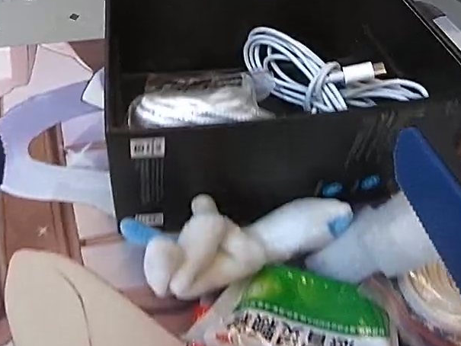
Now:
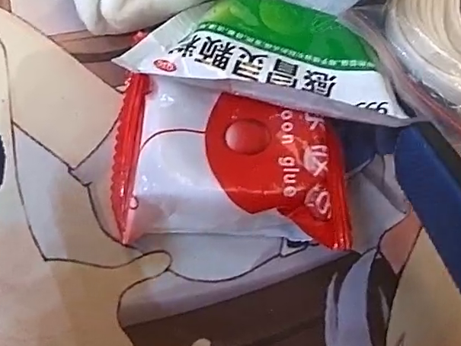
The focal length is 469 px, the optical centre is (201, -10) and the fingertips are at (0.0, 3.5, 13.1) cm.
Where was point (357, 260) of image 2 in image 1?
out of view
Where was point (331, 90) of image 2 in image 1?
out of view
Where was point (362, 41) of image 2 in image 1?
[376, 309]
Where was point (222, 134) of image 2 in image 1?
out of view
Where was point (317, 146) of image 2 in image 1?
out of view
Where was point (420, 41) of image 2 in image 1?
[423, 288]
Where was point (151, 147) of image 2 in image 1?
out of view
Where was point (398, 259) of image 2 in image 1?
out of view
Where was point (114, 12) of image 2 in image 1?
[183, 293]
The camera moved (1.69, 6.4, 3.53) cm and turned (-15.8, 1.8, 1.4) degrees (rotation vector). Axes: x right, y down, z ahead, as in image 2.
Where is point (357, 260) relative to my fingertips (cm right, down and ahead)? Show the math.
Same point in image 1: out of view, so can't triangulate
Depth ≈ 11.7 cm
Right of the camera ≈ 4.6 cm
Down from the camera ≈ 8.0 cm
Offset = (right, down, depth) − fingertips = (4.6, 8.0, 11.7) − (0.0, 3.5, 13.1) = (4.6, 4.5, -1.4) cm
Is that point where the fingertips would close? no
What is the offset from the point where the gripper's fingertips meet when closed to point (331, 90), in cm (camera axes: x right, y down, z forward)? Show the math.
Same point in image 1: out of view, so can't triangulate
Depth ≈ 12.5 cm
Right of the camera ≈ 3.6 cm
Down from the camera ≈ 2.8 cm
Offset = (right, down, depth) − fingertips = (3.6, 2.8, 12.5) − (0.0, 3.5, 13.1) = (3.6, -0.7, -0.6) cm
Is that point where the fingertips would close? maybe
